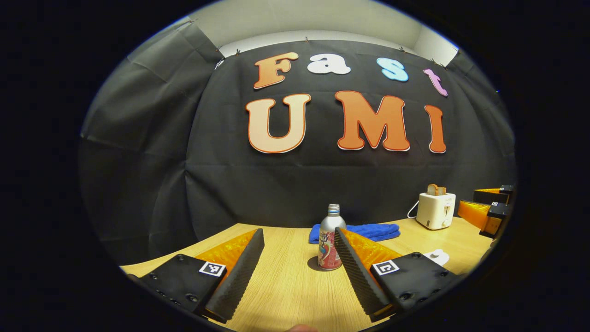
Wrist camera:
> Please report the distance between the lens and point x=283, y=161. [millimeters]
644 mm
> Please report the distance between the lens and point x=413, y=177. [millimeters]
549 mm
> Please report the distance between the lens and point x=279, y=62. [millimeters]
713 mm
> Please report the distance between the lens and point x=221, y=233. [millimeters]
526 mm
